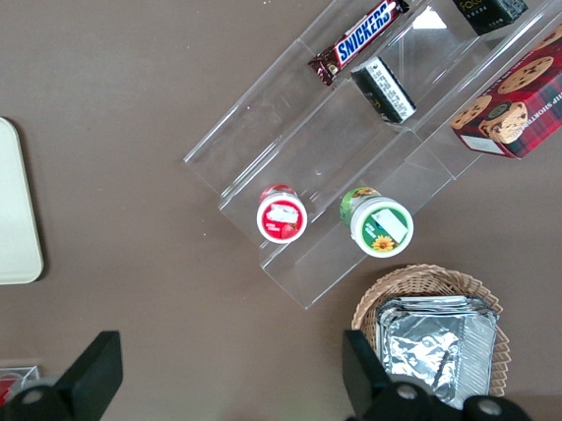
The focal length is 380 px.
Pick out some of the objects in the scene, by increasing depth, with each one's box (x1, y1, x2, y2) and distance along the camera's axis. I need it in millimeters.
- chocolate bar: [351, 57, 416, 124]; 411 mm
- foil-wrapped package: [376, 296, 498, 408]; 571 mm
- wicker basket: [351, 265, 511, 396]; 589 mm

